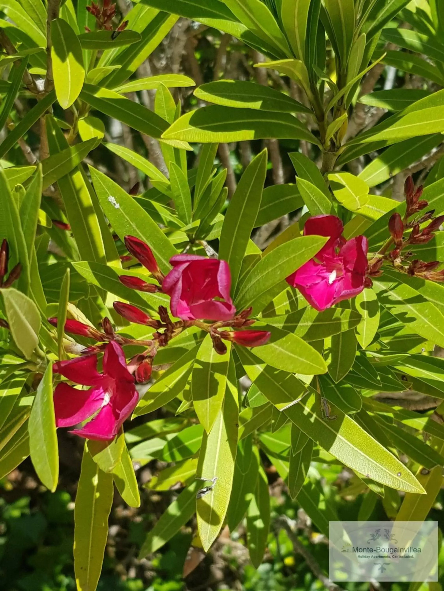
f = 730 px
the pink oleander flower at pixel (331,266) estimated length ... 5.2 cm
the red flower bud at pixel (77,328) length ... 2.9 cm
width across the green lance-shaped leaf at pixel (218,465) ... 2.2 cm
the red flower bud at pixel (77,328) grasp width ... 0.7 cm
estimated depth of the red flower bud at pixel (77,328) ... 38.8 cm
